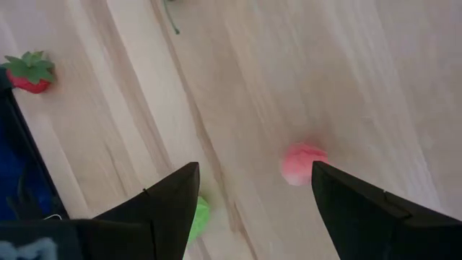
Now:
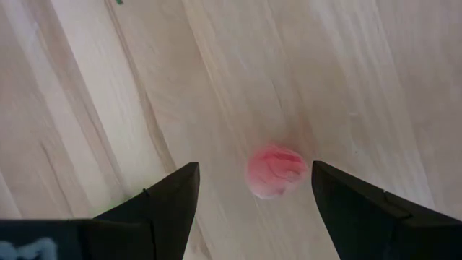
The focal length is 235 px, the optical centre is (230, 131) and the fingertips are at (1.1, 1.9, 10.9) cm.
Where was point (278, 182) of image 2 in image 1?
[307, 173]
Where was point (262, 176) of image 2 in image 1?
[294, 168]
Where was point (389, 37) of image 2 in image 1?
[392, 50]
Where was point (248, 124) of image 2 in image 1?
[280, 126]
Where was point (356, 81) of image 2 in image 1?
[367, 90]
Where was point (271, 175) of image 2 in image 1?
[301, 167]
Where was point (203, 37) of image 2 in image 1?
[243, 58]
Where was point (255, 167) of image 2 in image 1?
[287, 161]
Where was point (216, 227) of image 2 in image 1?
[252, 210]
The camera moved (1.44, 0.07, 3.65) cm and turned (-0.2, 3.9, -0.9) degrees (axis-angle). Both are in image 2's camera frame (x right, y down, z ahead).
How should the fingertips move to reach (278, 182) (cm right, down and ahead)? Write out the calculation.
In image 1: (307, 173)
Lens distortion: small, but the shift is too small to rely on once the turn is undone
Estimated depth: about 11.5 cm
Right of the camera = (x - centre x) * depth / focal length = (278 - 230) * 11.5 / 235 = 2.3 cm
Down from the camera = (y - centre y) * depth / focal length = (182 - 131) * 11.5 / 235 = 2.5 cm
Offset = (right, down, depth) - fingertips = (2.3, 2.5, 11.5) - (1.1, 1.9, 10.9) = (1.2, 0.6, 0.6) cm
Between the fingers? yes
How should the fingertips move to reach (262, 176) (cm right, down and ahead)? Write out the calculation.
In image 1: (294, 168)
Lens distortion: small
Corrected for the turn = (294, 168) rotated by (0.2, -3.9, 0.9) degrees = (277, 167)
Parallax in x = 277 - 262 = 15 px
Pixels from centre = 277 - 230 = 47 px
Depth = (focal length * move right - pixels from centre * move ahead) / parallax = (235 * 1.44 - 47 * 3.65) / 15 = (338.4 - 171.55) / 15 = 166.85 / 15 = 11.1 cm
Right of the camera = (x - centre x) * depth / focal length = (262 - 230) * 11.1 / 235 = 1.5 cm
Down from the camera = (y - centre y) * depth / focal length = (176 - 131) * 11.1 / 235 = 2.1 cm
Offset = (right, down, depth) - fingertips = (1.5, 2.1, 11.1) - (1.1, 1.9, 10.9) = (0.4, 0.2, 0.2) cm
Between the fingers? yes
